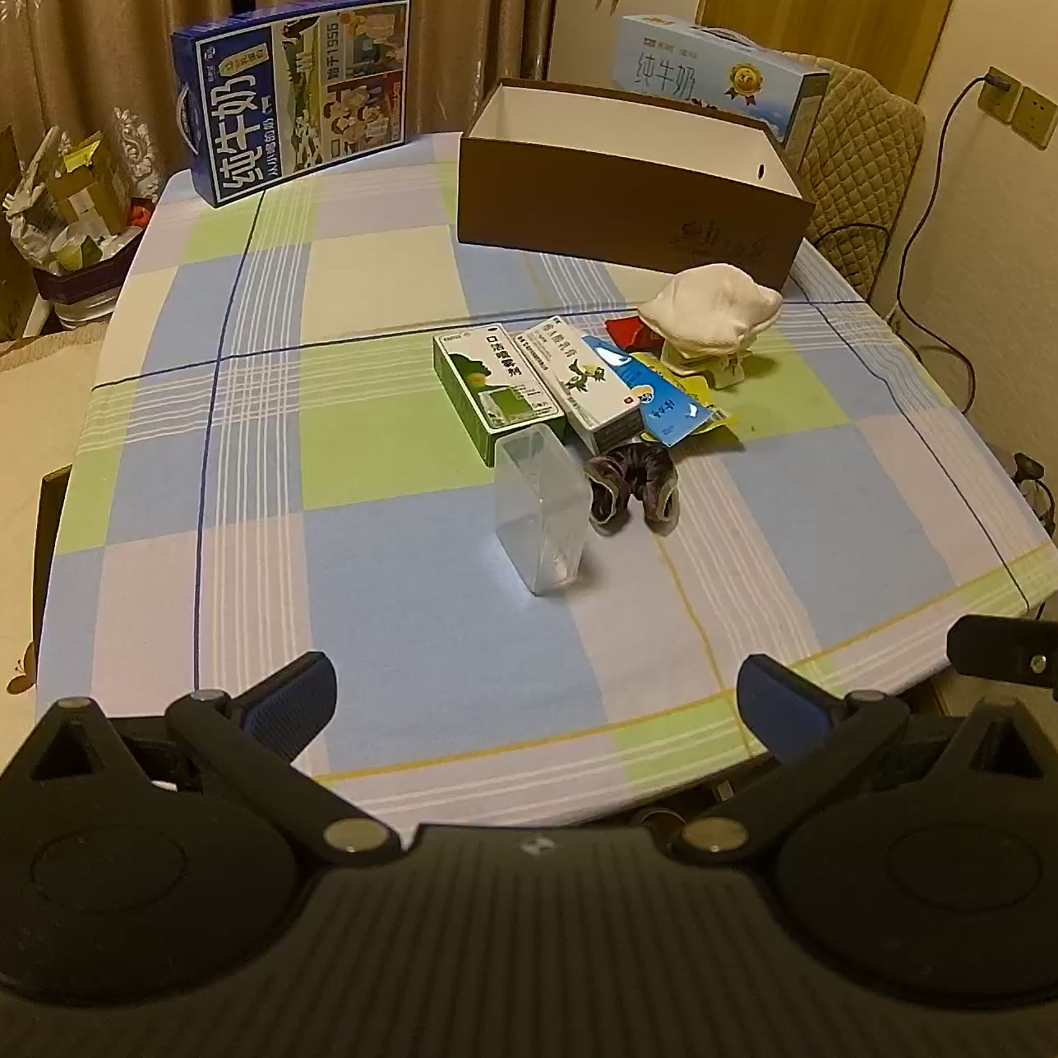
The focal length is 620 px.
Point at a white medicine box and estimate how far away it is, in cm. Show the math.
Location: (580, 382)
Opposite edges: (558, 399), (609, 366)
Apparent size = sqrt((609 - 558)**2 + (399 - 366)**2) = 61 px
Actual size ~ 4.1 cm
Distance from the camera = focal length * actual size / apparent size = 620 * 4.1 / 61 = 41.7 cm
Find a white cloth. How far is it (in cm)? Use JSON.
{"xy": [712, 308], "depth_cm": 45.7}
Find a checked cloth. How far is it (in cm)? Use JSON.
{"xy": [388, 565], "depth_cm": 36.2}
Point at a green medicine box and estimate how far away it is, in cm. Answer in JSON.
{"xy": [488, 386], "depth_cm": 41.9}
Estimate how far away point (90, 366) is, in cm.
79.9
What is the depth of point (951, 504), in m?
0.438
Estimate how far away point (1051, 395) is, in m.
0.725
